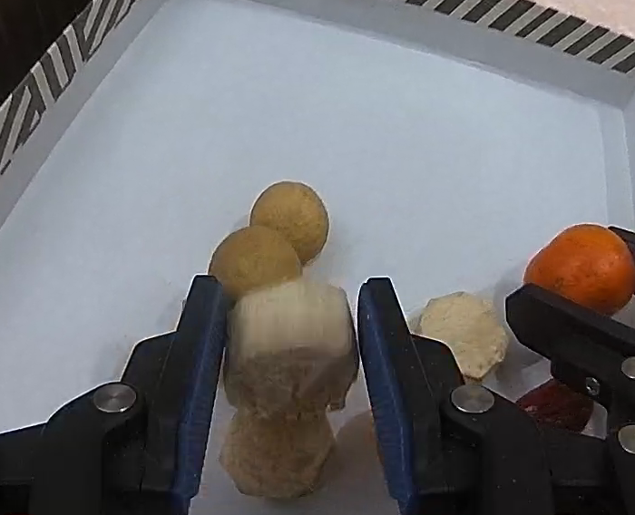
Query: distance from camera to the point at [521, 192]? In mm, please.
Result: Roughly 198 mm.
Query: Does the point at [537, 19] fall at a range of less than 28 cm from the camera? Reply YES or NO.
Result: YES.
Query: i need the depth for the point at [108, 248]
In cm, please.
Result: Roughly 17.0 cm.
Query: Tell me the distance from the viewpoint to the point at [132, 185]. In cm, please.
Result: Roughly 18.2 cm.
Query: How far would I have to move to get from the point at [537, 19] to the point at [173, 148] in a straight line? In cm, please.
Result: Roughly 15.5 cm.
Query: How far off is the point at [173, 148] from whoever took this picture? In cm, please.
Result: Roughly 19.1 cm.
